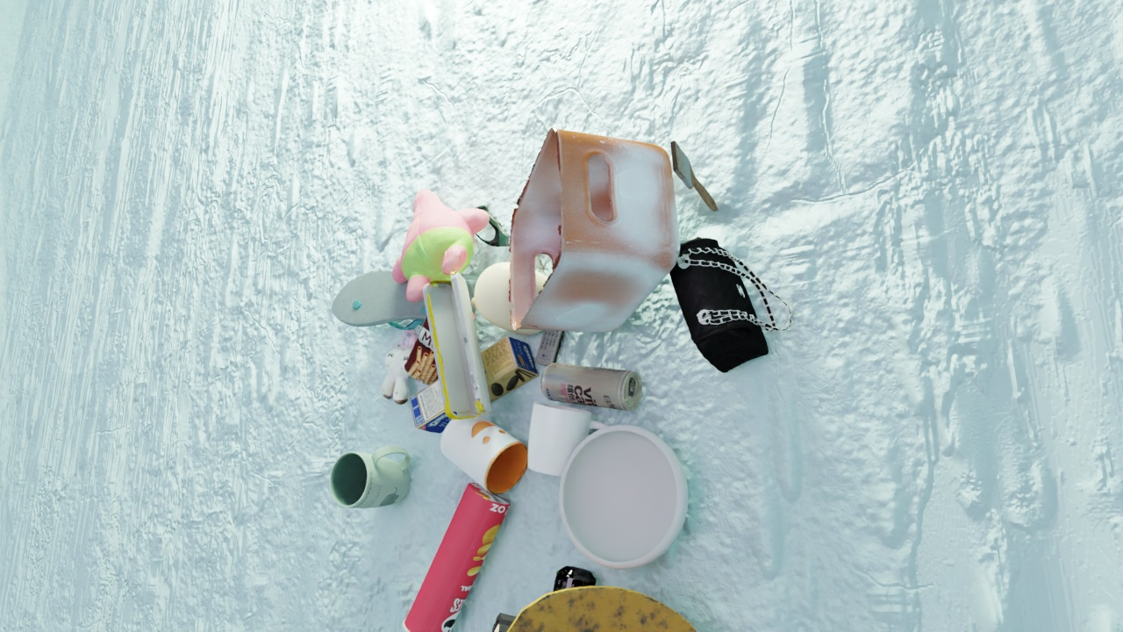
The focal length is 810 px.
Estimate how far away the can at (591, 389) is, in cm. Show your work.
Edge pixels: (540, 381), (642, 392)
Real span ≈ 14.0 cm
Apparent span = √((642 − 540)² + (392 − 381)²) = 103 px
Distance from the camera = focal length × real span ÷ apparent span = 810 × 14.0 ÷ 103 = 110.1 cm
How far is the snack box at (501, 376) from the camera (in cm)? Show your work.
Edge pixels: (413, 418), (531, 349)
Real span ≈ 20.5 cm
Apparent span = √((531 − 413)² + (418 − 349)²) = 137 px
Distance from the camera = focal length × real span ÷ apparent span = 810 × 20.5 ÷ 137 = 121.2 cm
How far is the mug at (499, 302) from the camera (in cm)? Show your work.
Edge pixels: (473, 290), (542, 289)
Real span ≈ 10.1 cm
Apparent span = √((542 − 473)² + (290 − 289)²) = 69 px
Distance from the camera = focal length × real span ÷ apparent span = 810 × 10.1 ÷ 69 = 118.6 cm
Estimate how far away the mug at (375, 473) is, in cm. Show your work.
Edge pixels: (329, 478), (410, 478)
Real span ≈ 12.4 cm
Apparent span = 410 − 329 = 81 px
Distance from the camera = focal length × real span ÷ apparent span = 810 × 12.4 ÷ 81 = 124.0 cm
